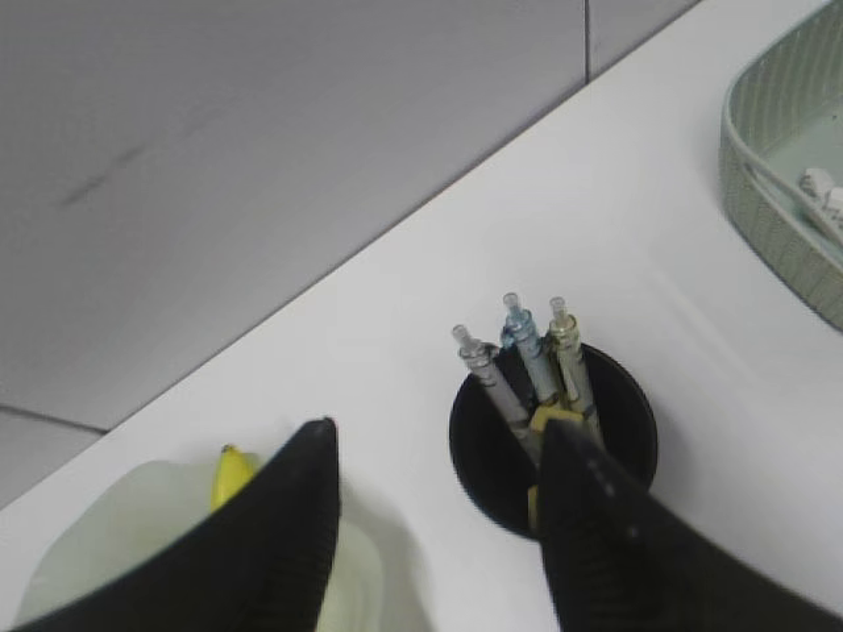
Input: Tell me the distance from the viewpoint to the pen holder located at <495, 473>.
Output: The camera is 26.7 centimeters from the pen holder located at <495, 473>.
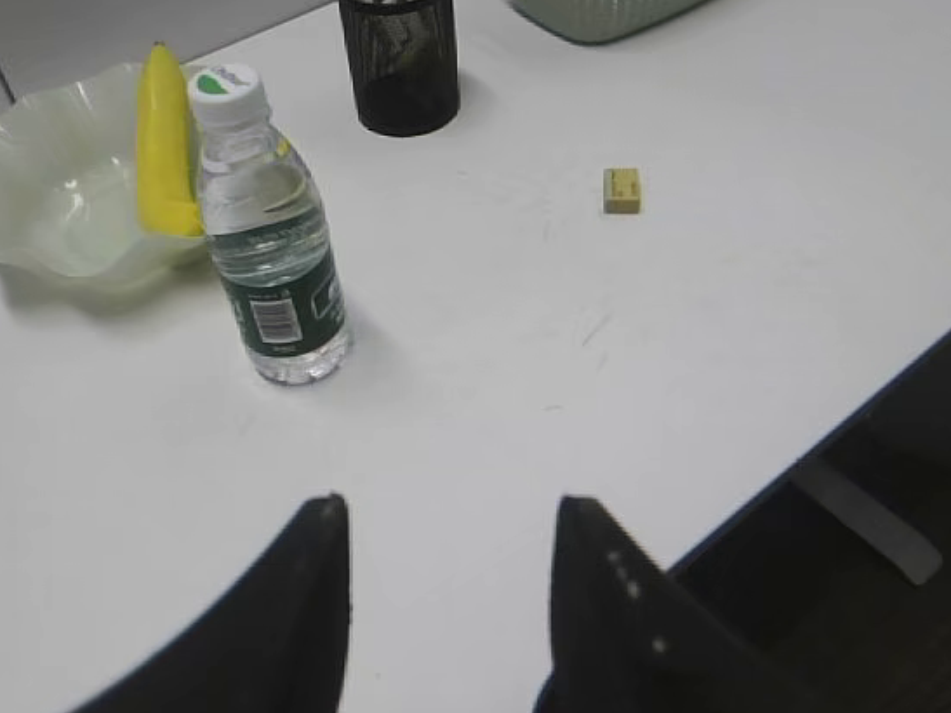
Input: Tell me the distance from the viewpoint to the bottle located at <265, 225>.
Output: The camera is 38.9 centimeters from the bottle located at <265, 225>.
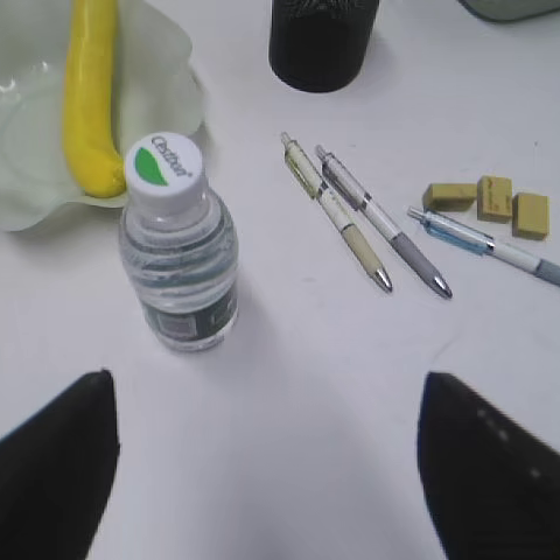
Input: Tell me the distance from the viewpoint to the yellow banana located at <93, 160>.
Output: The camera is 37.5 centimeters from the yellow banana located at <93, 160>.
